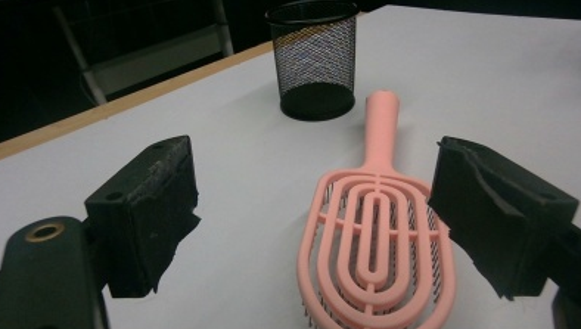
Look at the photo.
(1) Checking: how far is the spot at (108, 80) from my camera right now?
[1] 88.5 centimeters [2] 153.6 centimeters [3] 51.0 centimeters
Solution: 2
(2) From the viewpoint of this shot, is the spot at (435, 53) under 60 centimeters away?
[1] Yes [2] No
Solution: 1
(3) So how far is the spot at (277, 317) from the spot at (77, 59)?
[1] 162.0 centimeters [2] 274.2 centimeters
Solution: 1
(4) Distance of the spot at (202, 21) from the lens?
[1] 180.5 centimeters [2] 265.1 centimeters
Solution: 1
(5) what depth is the spot at (530, 238) at
[1] 4.7 centimeters [2] 6.6 centimeters
Solution: 2
(6) Work out whether the spot at (77, 59) or the spot at (277, 317) is the more distant one.
[1] the spot at (277, 317) [2] the spot at (77, 59)
Solution: 2
(7) Find the real distance, not the image one, between the spot at (108, 80) and the spot at (136, 245).
[1] 173.9 centimeters [2] 40.5 centimeters [3] 83.9 centimeters
Solution: 1
(8) Report the depth value at the spot at (136, 245).
[1] 12.3 centimeters [2] 7.0 centimeters
Solution: 2
